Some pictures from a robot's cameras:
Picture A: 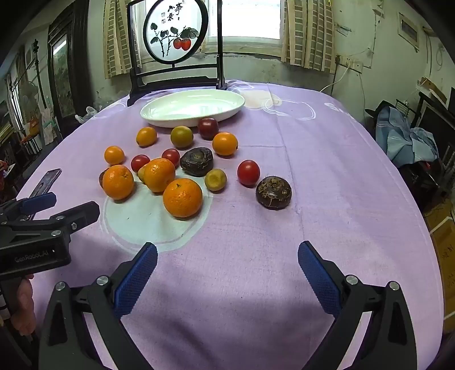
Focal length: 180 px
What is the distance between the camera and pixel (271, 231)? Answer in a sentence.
Pixel (271, 231) appears at a camera distance of 0.175 m.

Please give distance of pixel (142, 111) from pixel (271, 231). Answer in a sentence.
The real-world distance between pixel (142, 111) and pixel (271, 231) is approximately 0.387 m.

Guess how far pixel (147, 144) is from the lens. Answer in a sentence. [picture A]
The distance from the camera to pixel (147, 144) is 0.292 m.

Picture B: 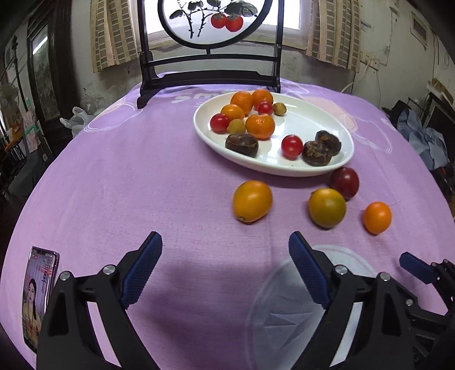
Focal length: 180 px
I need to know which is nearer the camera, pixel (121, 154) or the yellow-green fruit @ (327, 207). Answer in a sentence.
Looking at pixel (121, 154) and the yellow-green fruit @ (327, 207), the camera sits closer to the yellow-green fruit @ (327, 207).

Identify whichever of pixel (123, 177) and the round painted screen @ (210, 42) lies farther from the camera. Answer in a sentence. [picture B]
In terms of distance to the camera, between pixel (123, 177) and the round painted screen @ (210, 42) the larger belongs to the round painted screen @ (210, 42).

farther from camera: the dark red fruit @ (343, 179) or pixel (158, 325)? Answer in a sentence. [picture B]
Between the dark red fruit @ (343, 179) and pixel (158, 325), the object deeper in the scene is the dark red fruit @ (343, 179).

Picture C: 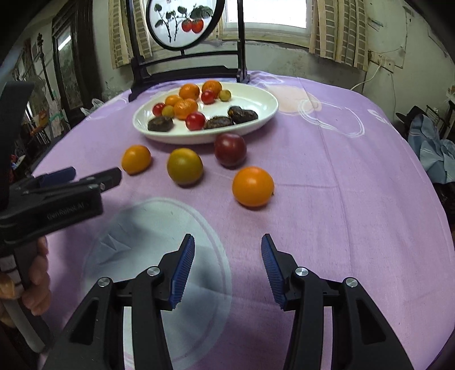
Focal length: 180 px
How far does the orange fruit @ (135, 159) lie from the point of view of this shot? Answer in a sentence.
The camera's distance to the orange fruit @ (135, 159) comes out to 0.191 m.

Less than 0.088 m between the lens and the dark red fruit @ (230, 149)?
no

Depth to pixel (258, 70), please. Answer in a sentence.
Pixel (258, 70) lies at roughly 0.853 m from the camera.

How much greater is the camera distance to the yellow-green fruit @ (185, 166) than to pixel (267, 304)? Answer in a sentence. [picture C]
The depth gap between pixel (267, 304) and the farther yellow-green fruit @ (185, 166) is 0.059 m.

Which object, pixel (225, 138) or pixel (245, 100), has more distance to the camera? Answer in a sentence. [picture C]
Out of pixel (225, 138) and pixel (245, 100), the one further from the camera is pixel (245, 100).

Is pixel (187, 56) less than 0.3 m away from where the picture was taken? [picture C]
no

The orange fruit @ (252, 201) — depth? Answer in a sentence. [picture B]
The camera's distance to the orange fruit @ (252, 201) comes out to 0.150 m.

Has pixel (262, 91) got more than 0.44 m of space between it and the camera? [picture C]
no

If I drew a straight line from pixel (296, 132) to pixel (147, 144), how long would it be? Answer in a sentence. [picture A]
The Euclidean distance from pixel (296, 132) to pixel (147, 144) measures 0.295 m.

